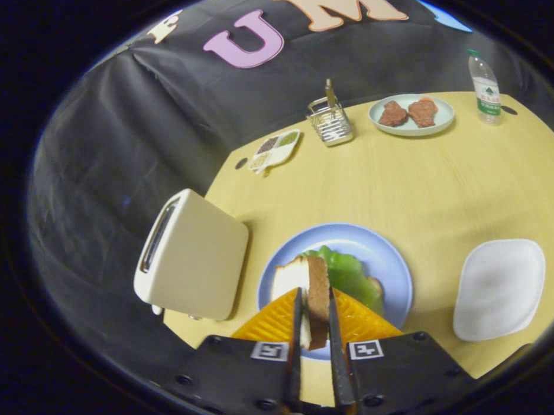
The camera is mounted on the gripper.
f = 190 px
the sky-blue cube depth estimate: sky-blue cube not found
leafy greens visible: yes
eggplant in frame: no
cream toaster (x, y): <194, 255>
